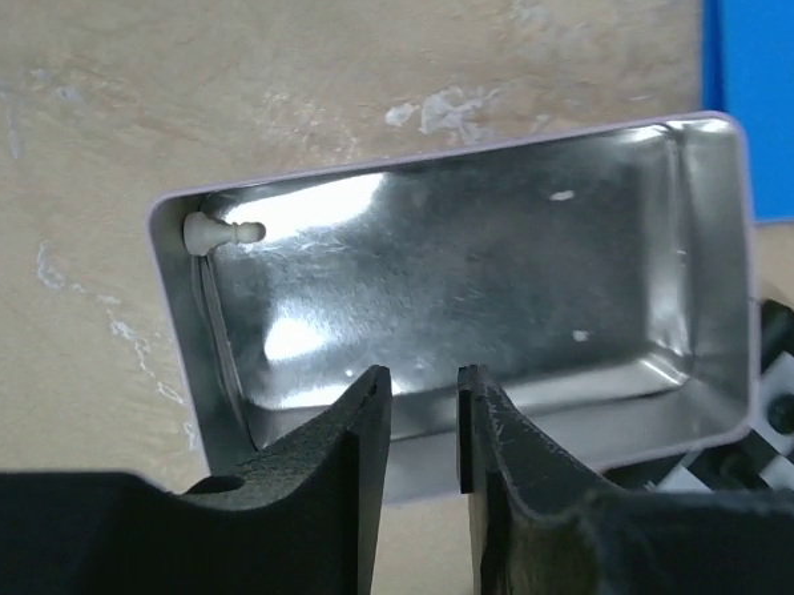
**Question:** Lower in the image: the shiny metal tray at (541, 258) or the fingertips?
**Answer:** the fingertips

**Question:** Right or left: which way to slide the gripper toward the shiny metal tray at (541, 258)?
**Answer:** right

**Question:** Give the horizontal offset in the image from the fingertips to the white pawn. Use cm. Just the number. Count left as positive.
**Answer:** +8.4

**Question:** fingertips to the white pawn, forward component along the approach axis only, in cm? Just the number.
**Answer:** 7.0

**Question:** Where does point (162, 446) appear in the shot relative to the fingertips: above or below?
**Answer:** below

